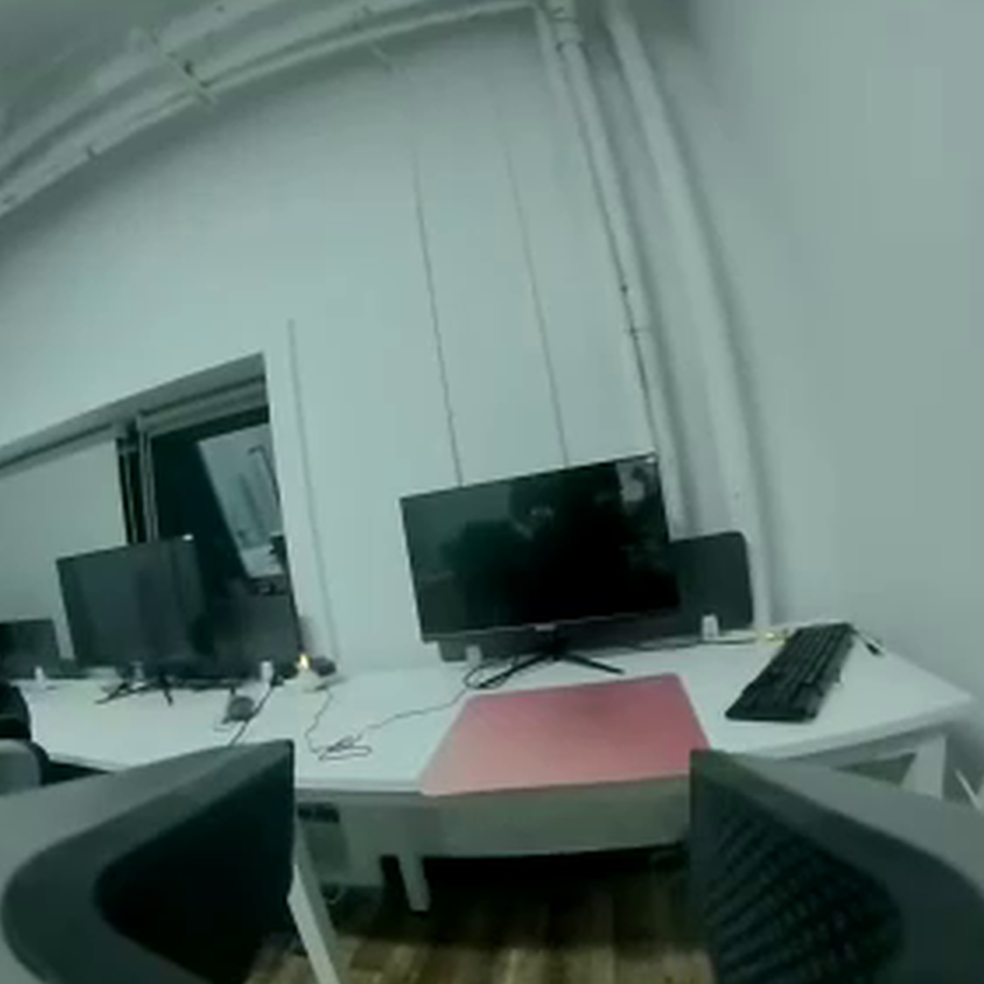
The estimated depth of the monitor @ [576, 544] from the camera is 121 centimetres.
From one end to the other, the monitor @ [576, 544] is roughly 62 centimetres.
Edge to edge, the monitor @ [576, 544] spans 36 centimetres.
